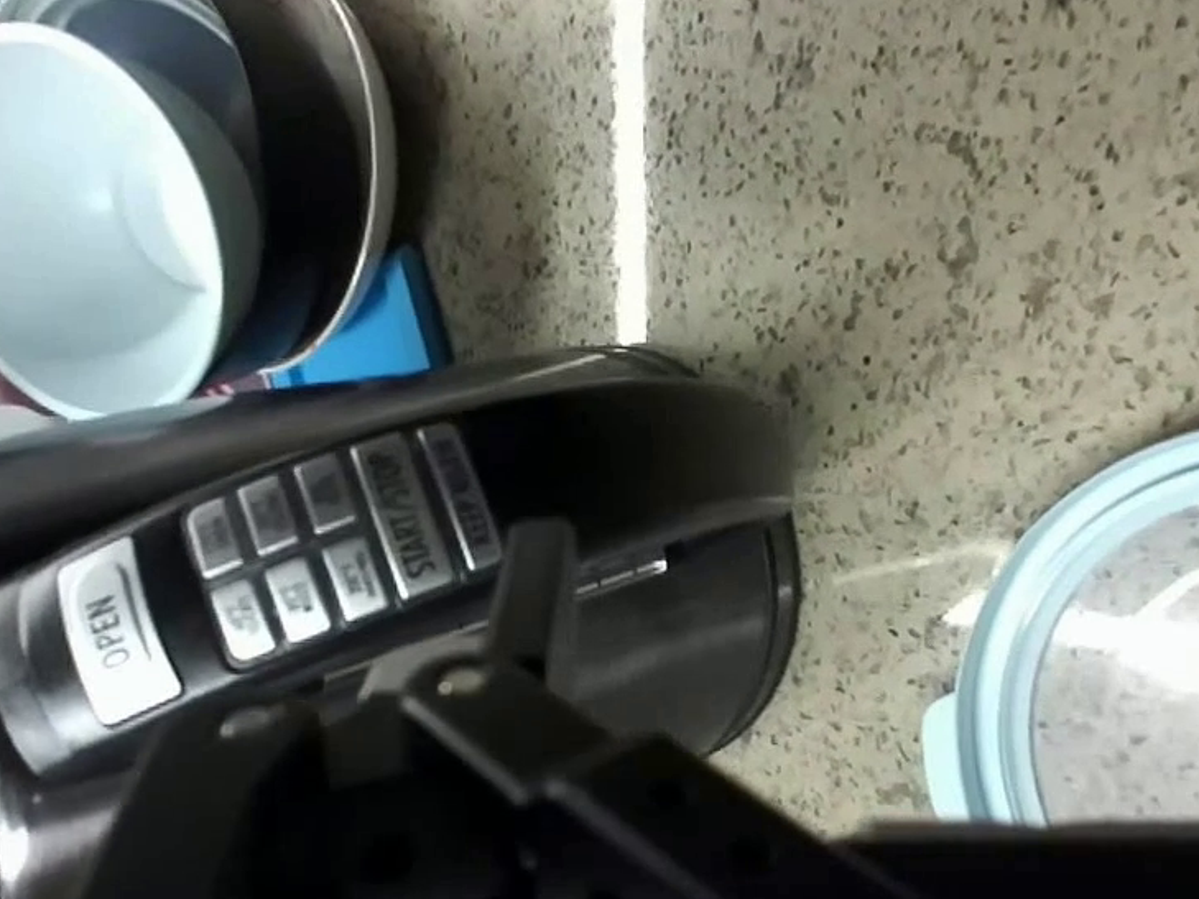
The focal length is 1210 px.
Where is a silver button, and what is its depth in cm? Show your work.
Position in the image: (245, 633)
Opposite edges: (225, 583), (256, 657)
Apparent size = sqrt((256 - 225)^2 + (657 - 583)^2) = 80 px
Actual size ≈ 1.4 cm
Depth = focal length * actual size / apparent size = 1210 * 1.4 / 80 = 21.2 cm
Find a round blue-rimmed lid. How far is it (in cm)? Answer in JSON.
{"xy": [1092, 727], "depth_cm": 33.8}
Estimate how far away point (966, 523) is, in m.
0.357
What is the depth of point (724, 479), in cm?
26.7
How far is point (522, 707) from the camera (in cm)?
11.2
